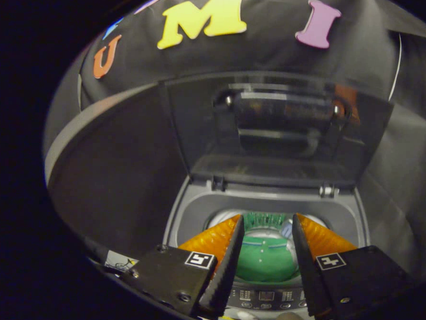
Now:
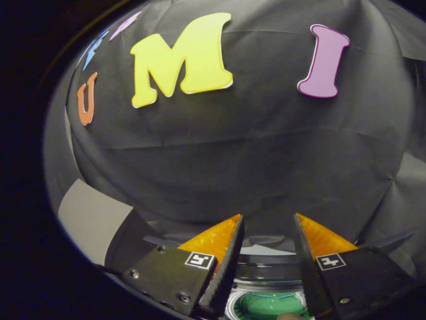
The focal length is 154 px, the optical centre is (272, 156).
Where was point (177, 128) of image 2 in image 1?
[195, 62]
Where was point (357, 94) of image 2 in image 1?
[345, 48]
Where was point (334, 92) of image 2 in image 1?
[326, 45]
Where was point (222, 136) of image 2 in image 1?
[232, 67]
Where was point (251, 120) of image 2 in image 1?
[257, 56]
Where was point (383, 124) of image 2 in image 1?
[367, 72]
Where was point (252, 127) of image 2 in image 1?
[257, 61]
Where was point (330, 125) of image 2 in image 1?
[321, 67]
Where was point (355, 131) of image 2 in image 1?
[343, 75]
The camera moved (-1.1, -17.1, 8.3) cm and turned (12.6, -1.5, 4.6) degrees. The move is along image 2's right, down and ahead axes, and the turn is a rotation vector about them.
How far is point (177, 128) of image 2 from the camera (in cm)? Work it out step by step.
Match in image 1: (195, 62)
Lens distortion: too large to triangulate
Depth by eye ≈ 38.6 cm
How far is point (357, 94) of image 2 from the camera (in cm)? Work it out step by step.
Match in image 1: (345, 48)
Lens distortion: too large to triangulate
Depth by eye ≈ 37.4 cm
